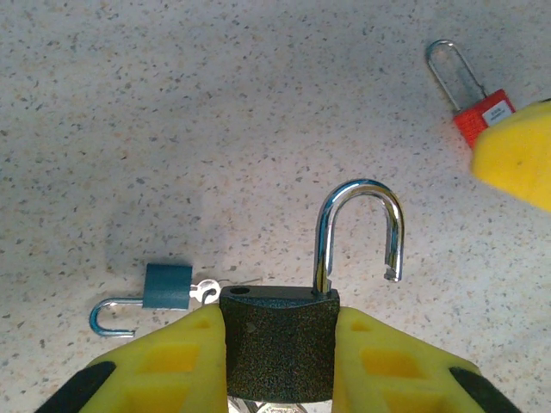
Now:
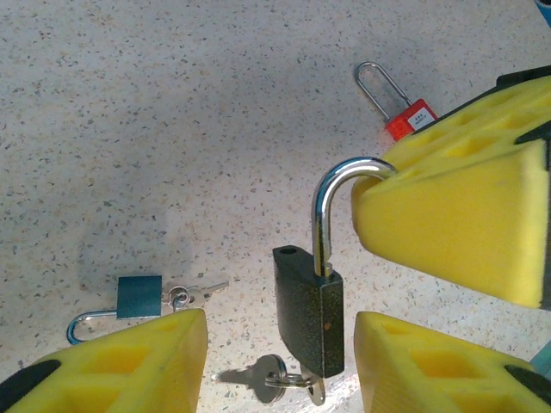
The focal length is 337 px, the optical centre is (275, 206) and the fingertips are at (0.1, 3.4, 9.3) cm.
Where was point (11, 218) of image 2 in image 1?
[39, 187]
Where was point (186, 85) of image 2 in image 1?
[235, 51]
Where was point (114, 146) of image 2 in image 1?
[152, 116]
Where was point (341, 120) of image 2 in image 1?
[404, 107]
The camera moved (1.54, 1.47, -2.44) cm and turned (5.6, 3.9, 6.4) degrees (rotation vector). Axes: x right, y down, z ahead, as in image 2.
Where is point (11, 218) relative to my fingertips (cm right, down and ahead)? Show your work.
Match in image 1: (39, 187)
Lens distortion: small
Without the rotation = (39, 187) rotated by (-5.6, -3.9, -6.4) degrees = (3, 249)
Disparity in y = 249 - 218 = 31 px
Pixels from centre = 249 - 206 = 43 px
Depth = (focal length * move down - pixels from centre * move ahead) / disparity = (337 * 1.47 - 43 * (-2.44)) / 31 = (495.39 - (-104.92)) / 31 = 600.31 / 31 = 19.4 cm
Right of the camera ≈ -15.4 cm
Down from the camera ≈ 0.7 cm
Offset = (right, down, depth) - fingertips = (-15.4, 0.7, 19.4) - (0.1, 3.4, 9.3) = (-15.5, -2.7, 10.1) cm
Between the fingers? no
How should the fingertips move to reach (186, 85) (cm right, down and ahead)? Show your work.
Match in image 1: (235, 51)
Lens distortion: small
Without the rotation = (235, 51) rotated by (-5.6, -3.9, -6.4) degrees = (199, 94)
Disparity in x = 199 - 186 = 13 px
Pixels from centre = 199 - 275 = -76 px
Depth = (focal length * move right - pixels from centre * move ahead) / disparity = (337 * 1.54 - (-76) * (-2.44)) / 13 = (518.98 - 185.44) / 13 = 333.54 / 13 = 25.7 cm
Right of the camera = (x - centre x) * depth / focal length = (186 - 275) * 25.7 / 337 = -6.8 cm
Down from the camera = (y - centre y) * depth / focal length = (85 - 206) * 25.7 / 337 = -9.2 cm
Offset = (right, down, depth) - fingertips = (-6.8, -9.2, 25.7) - (0.1, 3.4, 9.3) = (-6.9, -12.6, 16.4) cm
Between the fingers? no
